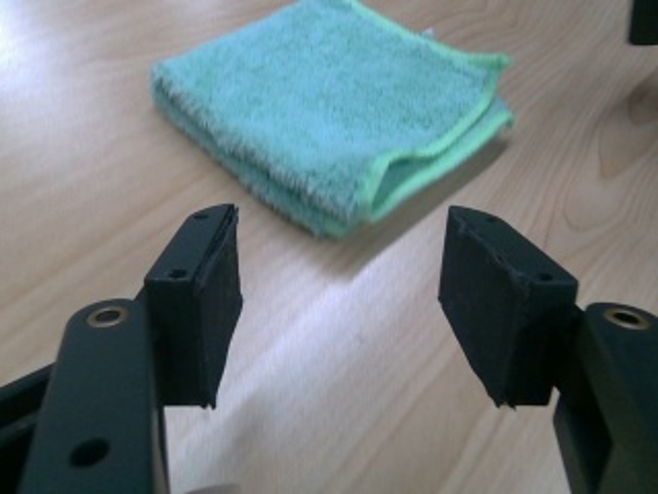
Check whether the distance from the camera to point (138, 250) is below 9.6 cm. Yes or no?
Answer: no
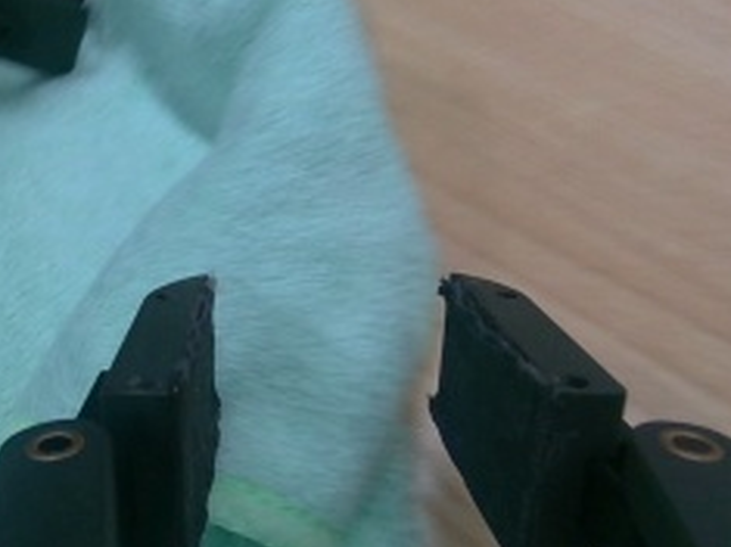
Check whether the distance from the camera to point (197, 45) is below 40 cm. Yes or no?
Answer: yes
